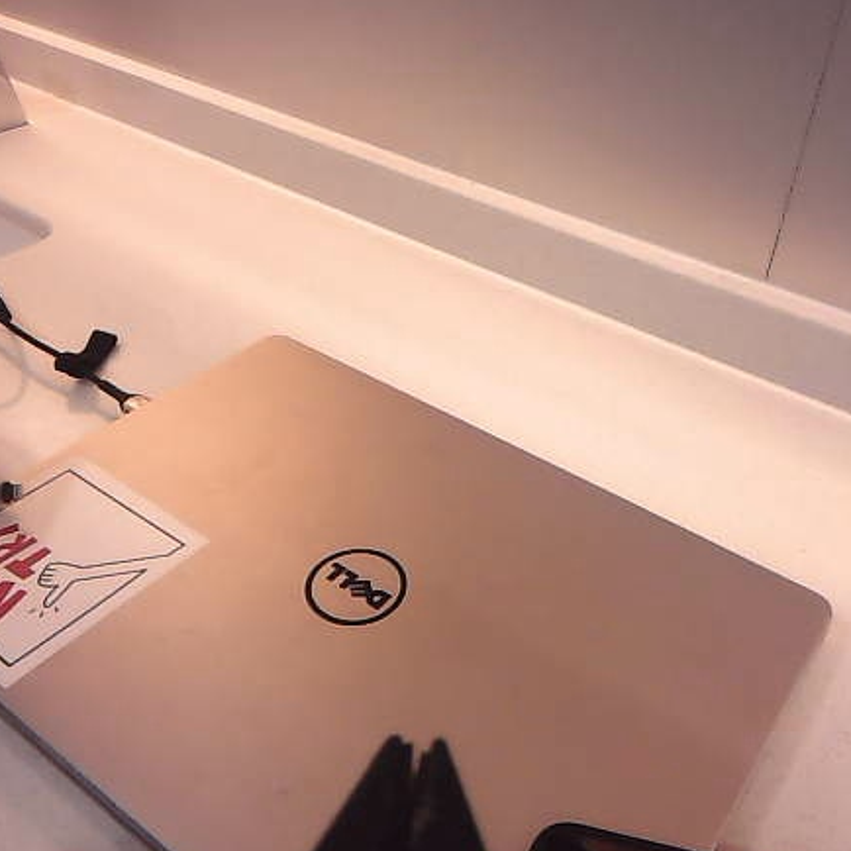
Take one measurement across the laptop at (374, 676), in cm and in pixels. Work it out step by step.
True span ≈ 30.9 cm
Edge pixels: (17, 500), (712, 843)
Apparent span = √((712 - 17)² + (843 - 500)²) = 775 px
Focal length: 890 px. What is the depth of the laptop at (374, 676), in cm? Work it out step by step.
Distance from the camera = focal length · true span / apparent span = 890 · 30.9 / 775 = 35.5 cm
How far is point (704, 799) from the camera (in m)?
0.30
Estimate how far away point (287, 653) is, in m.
0.33
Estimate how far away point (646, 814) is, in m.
0.29
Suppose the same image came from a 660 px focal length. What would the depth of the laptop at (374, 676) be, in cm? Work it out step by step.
Distance from the camera = focal length · true span / apparent span = 660 · 30.9 / 775 = 26.3 cm
